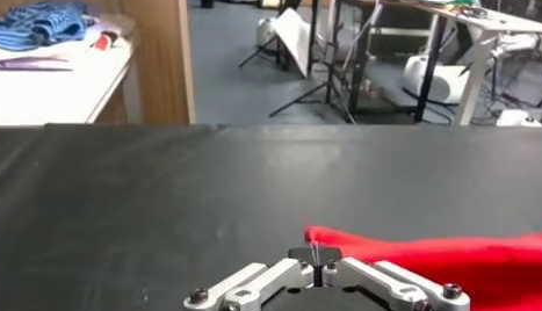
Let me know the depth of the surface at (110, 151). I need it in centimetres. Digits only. 48.0
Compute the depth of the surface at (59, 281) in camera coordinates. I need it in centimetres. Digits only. 30.8
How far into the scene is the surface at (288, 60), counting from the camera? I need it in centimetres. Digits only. 345.3
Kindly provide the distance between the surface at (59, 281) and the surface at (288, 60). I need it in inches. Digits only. 130.0
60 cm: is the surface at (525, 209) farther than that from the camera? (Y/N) N
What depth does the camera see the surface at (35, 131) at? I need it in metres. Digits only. 0.513
